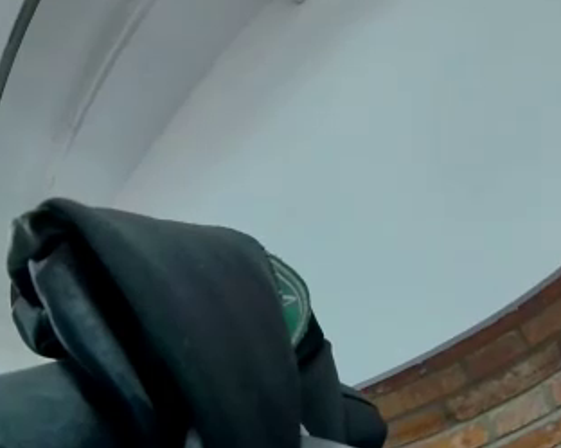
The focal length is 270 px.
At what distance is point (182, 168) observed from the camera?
4.291ft

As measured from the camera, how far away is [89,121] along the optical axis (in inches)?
53.93

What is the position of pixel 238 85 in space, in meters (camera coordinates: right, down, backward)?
(-0.171, -0.665, -1.271)

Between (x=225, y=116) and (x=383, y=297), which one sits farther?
(x=225, y=116)

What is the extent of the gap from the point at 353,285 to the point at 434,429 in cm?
32.7

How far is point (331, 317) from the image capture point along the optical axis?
0.550 metres

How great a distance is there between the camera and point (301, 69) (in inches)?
39.11

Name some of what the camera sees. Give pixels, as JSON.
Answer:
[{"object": "dark cloth", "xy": [178, 358]}]

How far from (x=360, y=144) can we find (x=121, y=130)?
145.9 centimetres

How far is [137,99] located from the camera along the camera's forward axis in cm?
143.3

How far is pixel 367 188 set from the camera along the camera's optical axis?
25.04 inches

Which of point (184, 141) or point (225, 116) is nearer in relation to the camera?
point (225, 116)

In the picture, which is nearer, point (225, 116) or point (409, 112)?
point (409, 112)

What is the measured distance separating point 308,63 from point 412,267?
32.04 inches

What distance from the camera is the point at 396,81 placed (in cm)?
70.4

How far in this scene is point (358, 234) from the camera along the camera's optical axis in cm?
60.1

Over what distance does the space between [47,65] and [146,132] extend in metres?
0.704

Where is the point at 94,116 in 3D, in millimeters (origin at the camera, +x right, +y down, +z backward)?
(-1055, -711, -1370)
